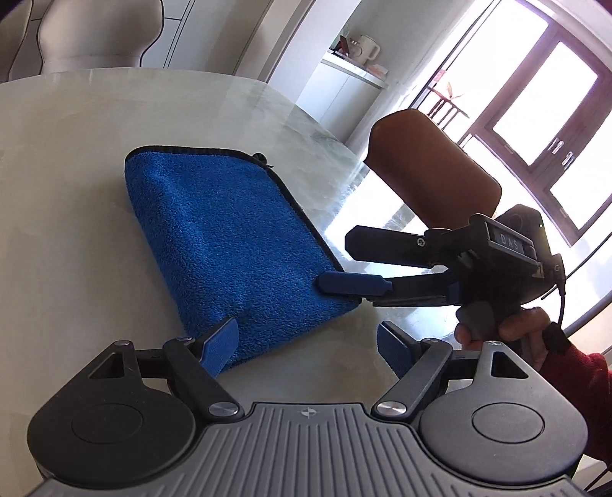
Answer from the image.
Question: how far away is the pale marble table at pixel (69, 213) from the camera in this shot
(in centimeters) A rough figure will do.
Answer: 12 cm.

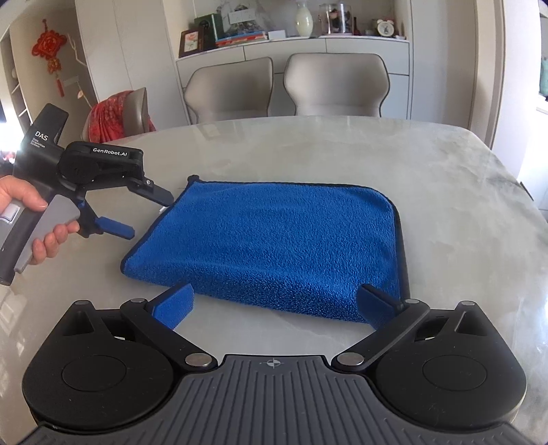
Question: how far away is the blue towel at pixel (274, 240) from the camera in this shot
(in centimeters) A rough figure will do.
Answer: 26 cm.

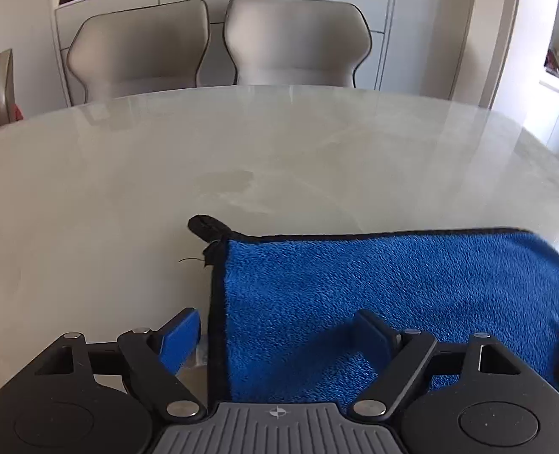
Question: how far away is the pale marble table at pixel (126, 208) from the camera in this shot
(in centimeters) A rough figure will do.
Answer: 23 cm.

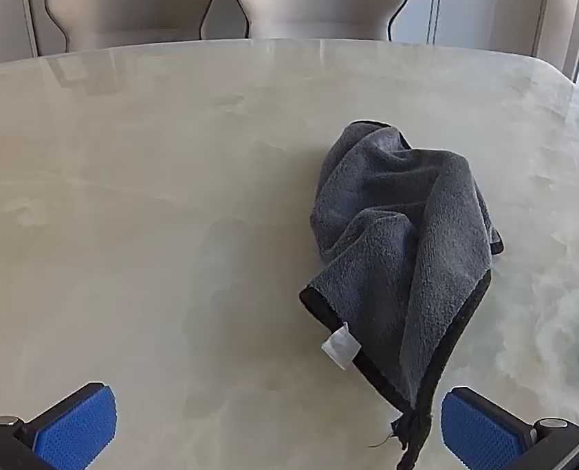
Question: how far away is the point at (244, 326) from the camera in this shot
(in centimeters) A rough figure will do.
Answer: 32 cm.

